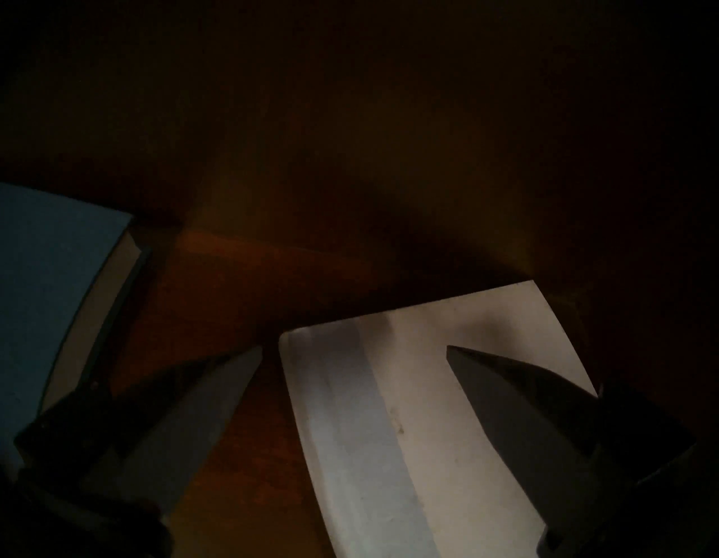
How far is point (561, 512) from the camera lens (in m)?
0.047

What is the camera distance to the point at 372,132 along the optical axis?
117 mm

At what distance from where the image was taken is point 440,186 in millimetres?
140

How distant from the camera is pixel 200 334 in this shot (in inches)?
5.31

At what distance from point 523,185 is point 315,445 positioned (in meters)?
0.162

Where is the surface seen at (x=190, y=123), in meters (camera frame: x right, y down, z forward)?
(-0.074, -0.069, 0.110)

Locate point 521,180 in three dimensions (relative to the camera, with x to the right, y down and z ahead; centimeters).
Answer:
(8.8, -5.1, 13.4)

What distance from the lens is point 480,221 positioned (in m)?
0.160

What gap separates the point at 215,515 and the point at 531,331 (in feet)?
0.680

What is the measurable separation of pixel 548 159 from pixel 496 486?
163mm

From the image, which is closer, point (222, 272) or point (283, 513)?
point (283, 513)

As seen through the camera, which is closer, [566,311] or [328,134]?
[328,134]

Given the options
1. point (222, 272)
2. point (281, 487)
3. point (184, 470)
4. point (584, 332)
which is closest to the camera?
point (184, 470)

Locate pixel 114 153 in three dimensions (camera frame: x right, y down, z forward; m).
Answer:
(-0.124, -0.064, 0.118)

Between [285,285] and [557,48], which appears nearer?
[557,48]

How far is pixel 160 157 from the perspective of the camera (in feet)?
0.404

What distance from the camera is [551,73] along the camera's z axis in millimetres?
89

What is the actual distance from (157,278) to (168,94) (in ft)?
0.312

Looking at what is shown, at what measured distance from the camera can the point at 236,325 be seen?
14.3 cm

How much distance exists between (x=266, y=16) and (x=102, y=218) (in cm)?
12.0

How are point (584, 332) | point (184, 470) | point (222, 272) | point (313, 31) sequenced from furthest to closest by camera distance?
1. point (584, 332)
2. point (222, 272)
3. point (313, 31)
4. point (184, 470)

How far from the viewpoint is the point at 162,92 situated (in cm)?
9.7

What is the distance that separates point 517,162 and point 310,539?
20.0 centimetres
